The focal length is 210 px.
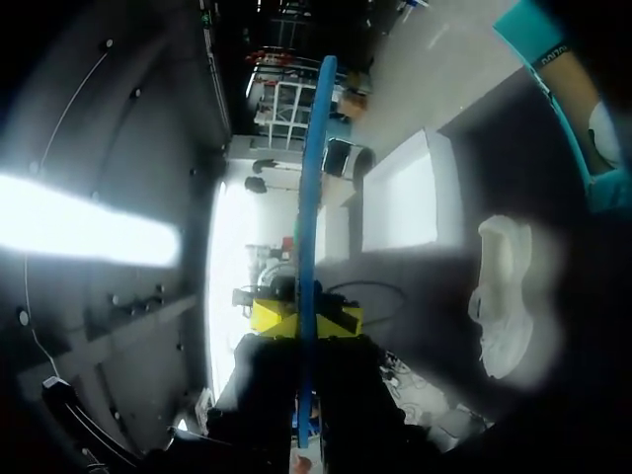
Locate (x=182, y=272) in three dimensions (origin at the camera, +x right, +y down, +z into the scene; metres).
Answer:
(-3.058, 0.774, 4.297)

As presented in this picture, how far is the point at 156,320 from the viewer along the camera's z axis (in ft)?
8.433

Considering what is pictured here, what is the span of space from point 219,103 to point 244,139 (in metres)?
1.323

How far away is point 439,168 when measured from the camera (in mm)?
389

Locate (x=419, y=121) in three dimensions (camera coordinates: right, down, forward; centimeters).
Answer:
(101.4, -109.2, 151.0)

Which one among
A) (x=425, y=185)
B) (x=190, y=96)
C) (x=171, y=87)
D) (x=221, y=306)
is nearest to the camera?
(x=425, y=185)

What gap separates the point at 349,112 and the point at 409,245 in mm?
3027

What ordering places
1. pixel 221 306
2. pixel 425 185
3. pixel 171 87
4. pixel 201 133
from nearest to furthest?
pixel 425 185, pixel 171 87, pixel 201 133, pixel 221 306

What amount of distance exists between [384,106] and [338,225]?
204.4cm

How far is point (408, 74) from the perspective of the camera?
1536mm

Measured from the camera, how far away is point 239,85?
3.674m

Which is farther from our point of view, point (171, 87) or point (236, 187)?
point (236, 187)

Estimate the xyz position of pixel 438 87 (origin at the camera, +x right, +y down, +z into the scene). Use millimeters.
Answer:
(1100, -1296, 1154)

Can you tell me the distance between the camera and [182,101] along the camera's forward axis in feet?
8.146

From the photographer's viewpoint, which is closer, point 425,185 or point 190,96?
point 425,185

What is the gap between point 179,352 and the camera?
12.947ft

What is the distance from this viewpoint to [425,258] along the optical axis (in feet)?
1.721

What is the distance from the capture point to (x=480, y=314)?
0.691 feet

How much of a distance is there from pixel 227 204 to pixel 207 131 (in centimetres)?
180.6

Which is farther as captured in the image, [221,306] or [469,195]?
[221,306]

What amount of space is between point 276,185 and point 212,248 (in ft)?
6.913

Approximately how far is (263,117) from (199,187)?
2.248 metres

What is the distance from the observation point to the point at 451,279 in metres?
0.413
